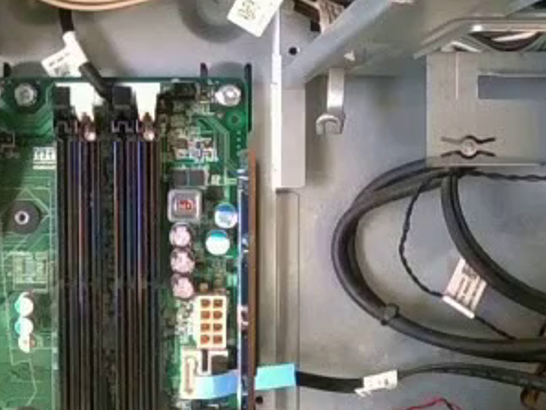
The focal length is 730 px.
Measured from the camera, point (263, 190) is 0.27 m away.
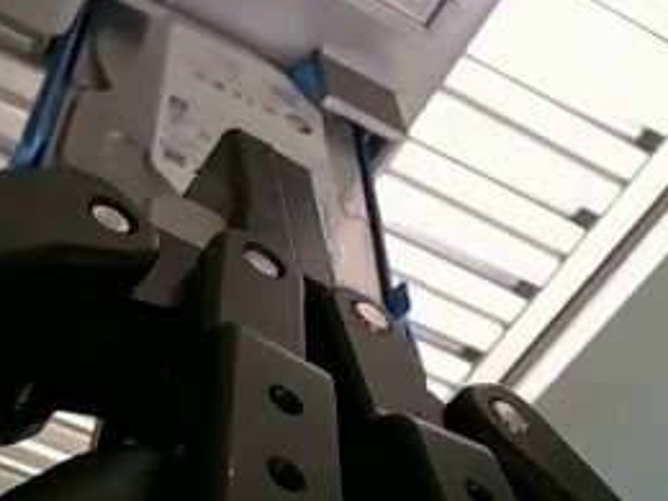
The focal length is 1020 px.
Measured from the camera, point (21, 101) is 0.37 m away.
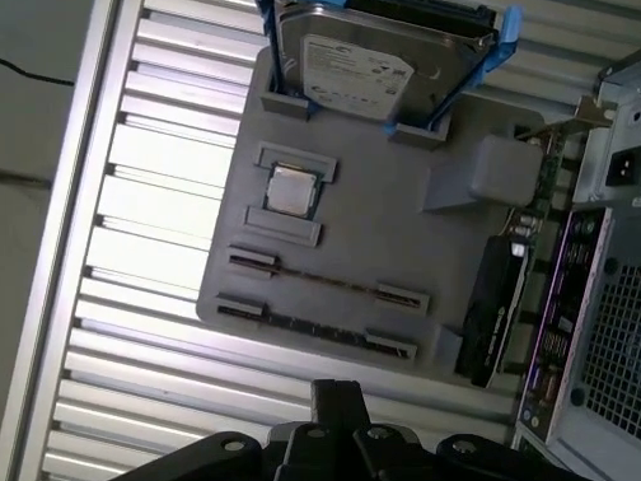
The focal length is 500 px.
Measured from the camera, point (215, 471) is 0.10 m away.
